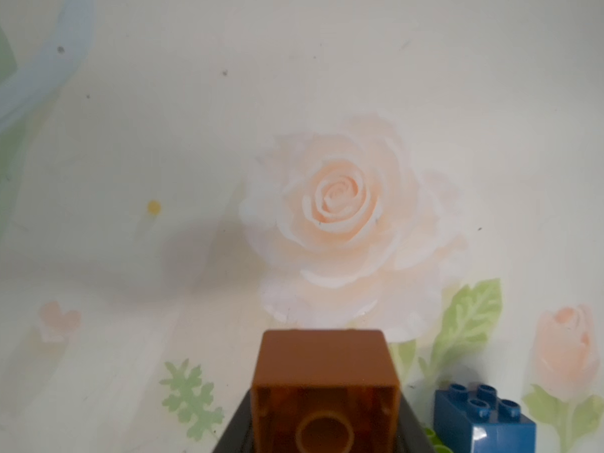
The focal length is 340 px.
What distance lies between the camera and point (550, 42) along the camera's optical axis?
0.193 meters

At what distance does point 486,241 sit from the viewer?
7.15 inches

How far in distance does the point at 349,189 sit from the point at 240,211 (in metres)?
0.057

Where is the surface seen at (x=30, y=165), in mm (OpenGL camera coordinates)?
(-124, 27, -163)

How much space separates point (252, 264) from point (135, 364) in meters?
0.067

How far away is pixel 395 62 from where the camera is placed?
7.17 inches

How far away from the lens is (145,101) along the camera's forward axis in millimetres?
169

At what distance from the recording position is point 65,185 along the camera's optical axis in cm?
16.4

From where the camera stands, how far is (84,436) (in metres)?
0.159

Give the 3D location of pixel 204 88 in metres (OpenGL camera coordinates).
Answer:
(-0.048, 0.066, -0.172)

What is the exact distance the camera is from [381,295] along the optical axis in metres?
0.174

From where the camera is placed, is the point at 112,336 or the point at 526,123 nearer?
the point at 112,336

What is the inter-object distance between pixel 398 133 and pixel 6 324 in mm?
204

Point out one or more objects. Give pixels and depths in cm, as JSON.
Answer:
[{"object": "brown-orange hollow plastic brick", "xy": [321, 420], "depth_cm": 8.3}]

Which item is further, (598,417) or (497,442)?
(598,417)

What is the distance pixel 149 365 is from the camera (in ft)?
0.535

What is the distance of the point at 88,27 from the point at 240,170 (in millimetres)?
97

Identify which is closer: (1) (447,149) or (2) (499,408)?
(2) (499,408)
